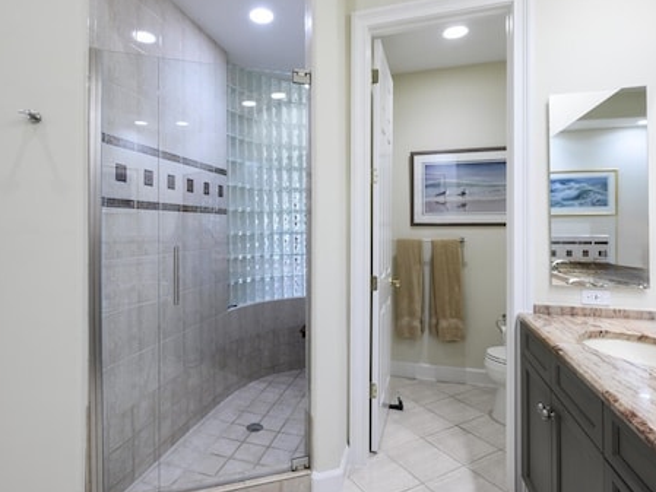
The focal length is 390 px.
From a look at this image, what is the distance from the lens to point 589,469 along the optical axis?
3.80 ft

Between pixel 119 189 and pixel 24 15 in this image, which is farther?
pixel 119 189

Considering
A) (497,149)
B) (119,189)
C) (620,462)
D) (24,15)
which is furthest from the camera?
(497,149)

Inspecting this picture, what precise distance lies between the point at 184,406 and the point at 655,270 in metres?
2.44

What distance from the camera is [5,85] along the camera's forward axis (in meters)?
1.31

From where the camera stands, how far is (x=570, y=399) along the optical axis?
4.20 ft

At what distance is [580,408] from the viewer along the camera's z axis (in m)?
1.20

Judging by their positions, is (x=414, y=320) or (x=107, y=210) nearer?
(x=107, y=210)

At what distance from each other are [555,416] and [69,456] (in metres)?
1.78

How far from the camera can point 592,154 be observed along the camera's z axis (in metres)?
1.84

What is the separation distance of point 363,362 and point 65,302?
141cm

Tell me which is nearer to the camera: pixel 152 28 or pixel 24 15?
pixel 24 15

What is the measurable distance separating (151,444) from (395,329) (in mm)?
2092

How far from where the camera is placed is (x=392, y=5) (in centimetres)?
196

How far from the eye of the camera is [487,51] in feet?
9.72

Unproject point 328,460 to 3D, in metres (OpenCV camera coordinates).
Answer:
(-0.01, 1.02, 1.89)

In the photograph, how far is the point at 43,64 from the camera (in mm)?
1349

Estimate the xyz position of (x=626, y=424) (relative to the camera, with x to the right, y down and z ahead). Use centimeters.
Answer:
(64, 39, 92)

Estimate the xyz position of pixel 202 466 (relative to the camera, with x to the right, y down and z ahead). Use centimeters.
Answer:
(-64, 110, 192)

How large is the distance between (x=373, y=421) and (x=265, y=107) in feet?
6.73

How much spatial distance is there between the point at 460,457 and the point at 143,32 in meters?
2.91

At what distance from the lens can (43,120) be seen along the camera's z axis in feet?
4.44

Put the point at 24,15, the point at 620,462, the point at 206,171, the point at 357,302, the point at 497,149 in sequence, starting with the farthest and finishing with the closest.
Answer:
the point at 497,149 → the point at 206,171 → the point at 357,302 → the point at 24,15 → the point at 620,462
